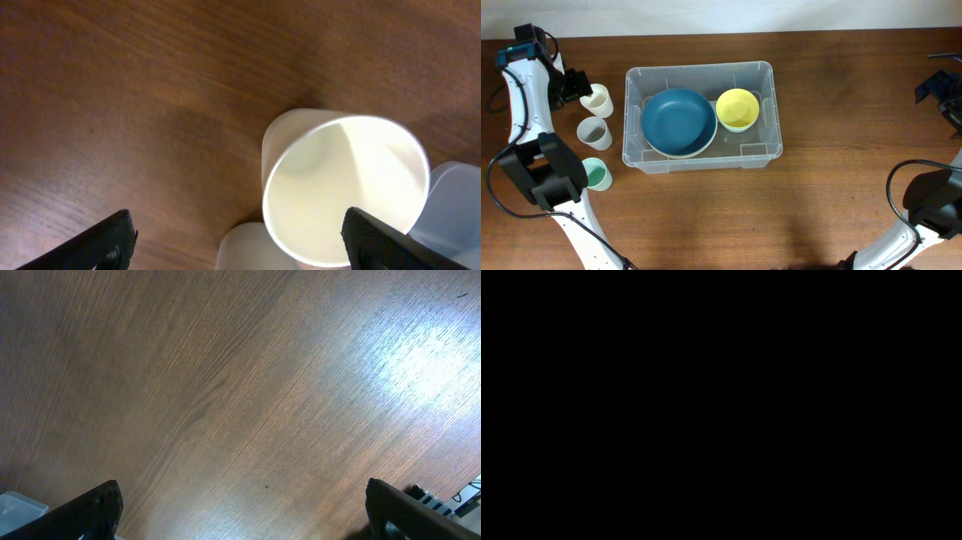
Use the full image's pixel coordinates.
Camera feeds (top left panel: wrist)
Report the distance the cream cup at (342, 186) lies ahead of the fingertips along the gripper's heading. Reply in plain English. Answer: Roughly 6.0 centimeters.
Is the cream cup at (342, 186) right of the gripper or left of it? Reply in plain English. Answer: Pretty sure it's right.
